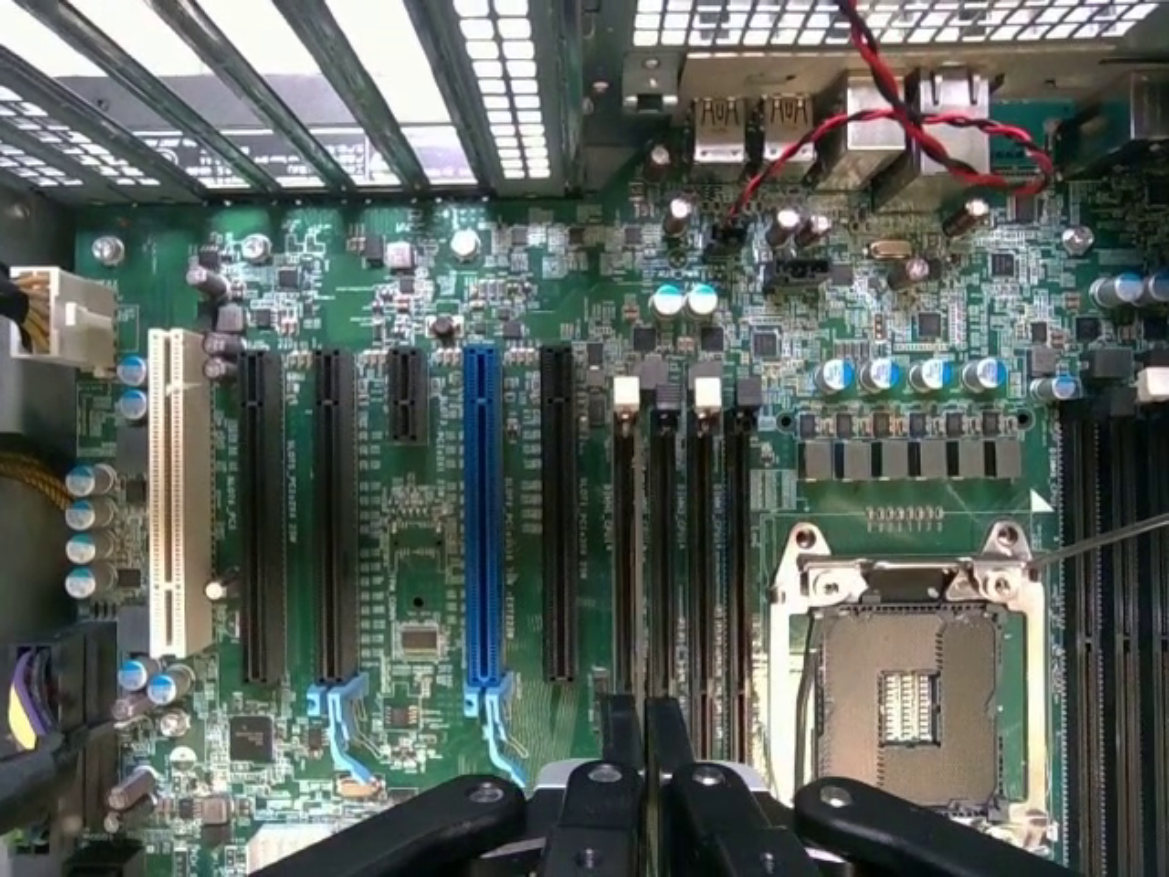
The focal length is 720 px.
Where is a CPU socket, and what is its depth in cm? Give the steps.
Position in the image: (906, 687)
Opposite edges: (768, 685), (1045, 685)
Apparent span = 1045 - 768 = 277 px
Actual span ≈ 7.8 cm
Distance from the camera = focal length * actual span / apparent span = 720 * 7.8 / 277 = 20.3 cm
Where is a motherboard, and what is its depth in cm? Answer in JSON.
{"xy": [419, 605], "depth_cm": 20.0}
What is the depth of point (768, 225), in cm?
20.0
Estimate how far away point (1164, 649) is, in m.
0.20
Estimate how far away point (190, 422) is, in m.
0.19
